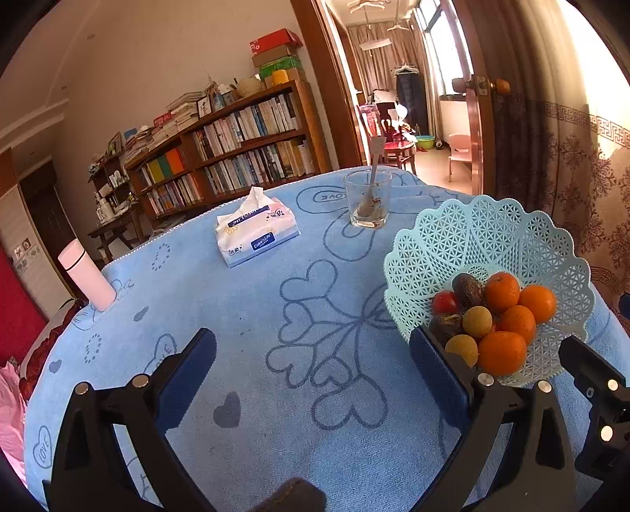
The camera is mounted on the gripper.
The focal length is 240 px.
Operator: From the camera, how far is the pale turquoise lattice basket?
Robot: 23 cm
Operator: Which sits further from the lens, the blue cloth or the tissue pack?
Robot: The tissue pack
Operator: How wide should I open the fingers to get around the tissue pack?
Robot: 12 cm
